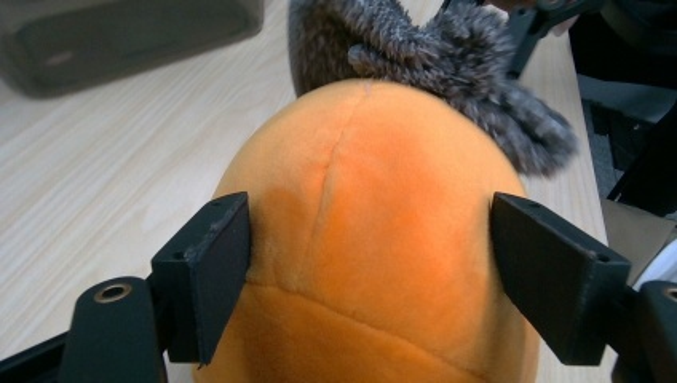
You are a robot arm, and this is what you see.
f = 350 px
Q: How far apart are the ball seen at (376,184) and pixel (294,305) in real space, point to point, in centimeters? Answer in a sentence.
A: The distance from the ball seen at (376,184) to pixel (294,305) is 3.7 cm.
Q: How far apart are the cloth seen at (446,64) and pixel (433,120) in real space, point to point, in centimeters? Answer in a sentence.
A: The distance from the cloth seen at (446,64) to pixel (433,120) is 3.7 cm.
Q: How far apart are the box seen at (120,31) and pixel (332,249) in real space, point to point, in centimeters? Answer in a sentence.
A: The distance from the box seen at (120,31) to pixel (332,249) is 24.9 cm.
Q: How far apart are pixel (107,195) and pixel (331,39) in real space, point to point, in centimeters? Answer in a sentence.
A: The distance from pixel (107,195) to pixel (331,39) is 15.8 cm.
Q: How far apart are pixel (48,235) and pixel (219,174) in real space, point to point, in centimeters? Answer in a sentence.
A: The distance from pixel (48,235) to pixel (219,174) is 9.3 cm.
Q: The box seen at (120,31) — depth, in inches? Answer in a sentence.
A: Measured from the camera, the box seen at (120,31) is 9.4 in away.
